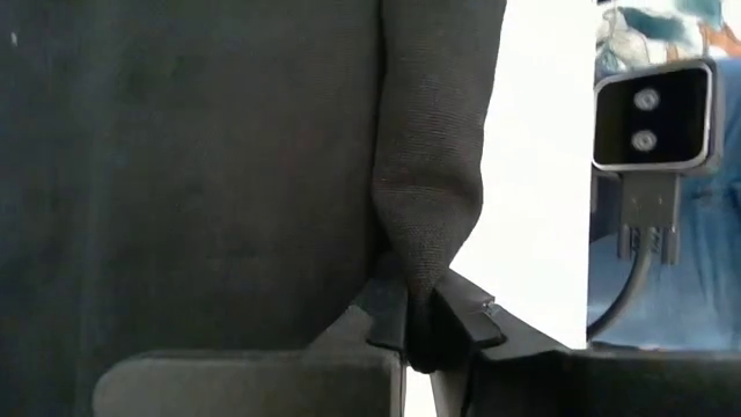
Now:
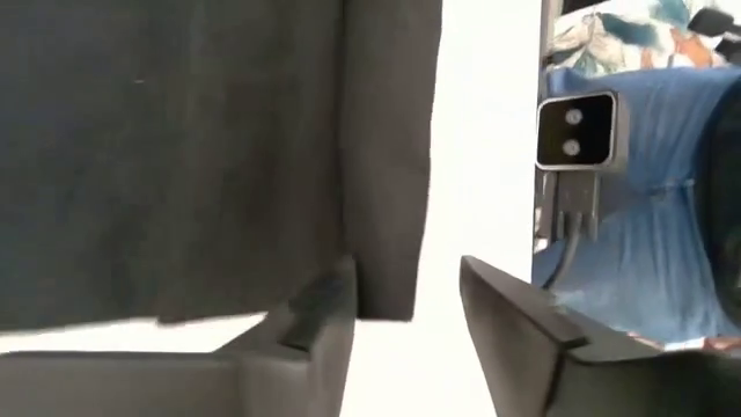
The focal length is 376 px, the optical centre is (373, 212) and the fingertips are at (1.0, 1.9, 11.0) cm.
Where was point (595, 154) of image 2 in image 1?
[678, 150]
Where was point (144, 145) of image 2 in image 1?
out of view
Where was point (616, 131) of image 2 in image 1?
[713, 117]
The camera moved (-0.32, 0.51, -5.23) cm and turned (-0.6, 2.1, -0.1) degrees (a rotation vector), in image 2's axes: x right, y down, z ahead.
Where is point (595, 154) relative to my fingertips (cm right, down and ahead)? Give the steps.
Match in image 1: (678, 150)
Lens distortion: small
Corrected for the turn = (678, 150) rotated by (0.6, -2.1, 0.1) degrees = (656, 148)
Disparity in x = 656 - 595 = 61 px
Pixels from centre = 656 - 373 = 283 px
Depth = (focal length × move right - pixels from centre × move ahead) / disparity = (376 × (-0.32) - 283 × (-5.23)) / 61 = (-120.32 - (-1480.09)) / 61 = 1359.77 / 61 = 22.3 cm
Right of the camera = (x - centre x) × depth / focal length = (595 - 373) × 22.3 / 376 = 13.2 cm
Down from the camera = (y - centre y) × depth / focal length = (154 - 212) × 22.3 / 376 = -3.4 cm
From the fingertips = (right, down, depth) - fingertips = (13.2, -3.4, 22.3) - (1.0, 1.9, 11.0) = (12.2, -5.3, 11.3) cm
Is that point where the fingertips would close? no
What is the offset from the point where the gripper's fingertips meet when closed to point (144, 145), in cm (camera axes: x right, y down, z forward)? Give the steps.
Match in image 1: out of view, so can't triangulate
Depth ≈ 11.0 cm
Right of the camera = (x - centre x) × depth / focal length = (144 - 373) × 11.0 / 376 = -6.7 cm
Down from the camera = (y - centre y) × depth / focal length = (145 - 212) × 11.0 / 376 = -2.0 cm
From the fingertips = (right, down, depth) - fingertips = (-6.7, -2.0, 11.0) - (1.0, 1.9, 11.0) = (-7.7, -3.9, 0.0) cm
Is that point where the fingertips would close? no
